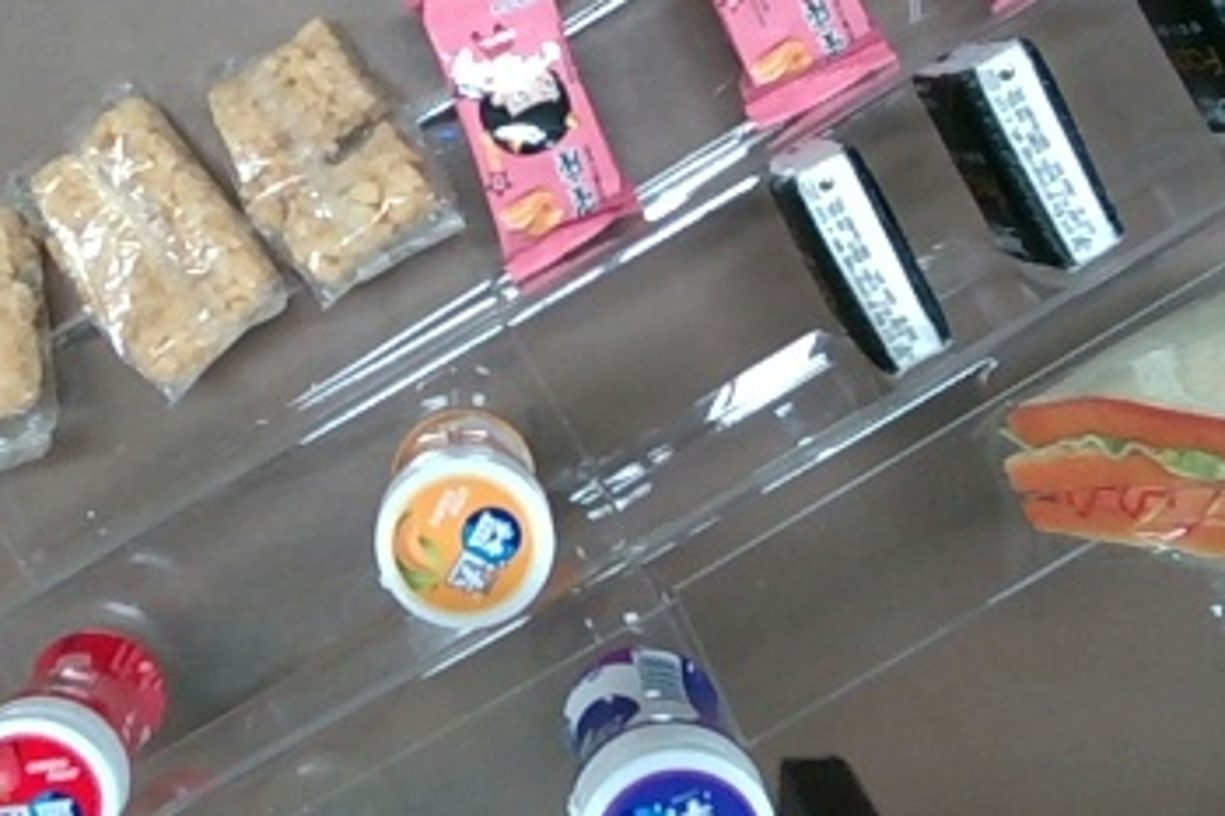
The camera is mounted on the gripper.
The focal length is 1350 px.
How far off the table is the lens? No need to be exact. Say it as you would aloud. fifty-seven centimetres
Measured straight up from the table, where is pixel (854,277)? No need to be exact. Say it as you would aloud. fourteen centimetres
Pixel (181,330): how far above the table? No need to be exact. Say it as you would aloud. five centimetres
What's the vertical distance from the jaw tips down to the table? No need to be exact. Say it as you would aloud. forty-two centimetres
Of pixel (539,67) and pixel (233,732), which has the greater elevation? pixel (539,67)
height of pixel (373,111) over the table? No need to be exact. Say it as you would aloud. three centimetres
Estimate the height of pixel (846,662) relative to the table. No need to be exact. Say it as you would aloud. zero centimetres
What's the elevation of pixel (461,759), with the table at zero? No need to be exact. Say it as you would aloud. five centimetres
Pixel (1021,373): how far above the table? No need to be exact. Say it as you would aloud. thirteen centimetres
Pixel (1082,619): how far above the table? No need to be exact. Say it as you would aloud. zero centimetres
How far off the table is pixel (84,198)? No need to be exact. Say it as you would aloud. three centimetres
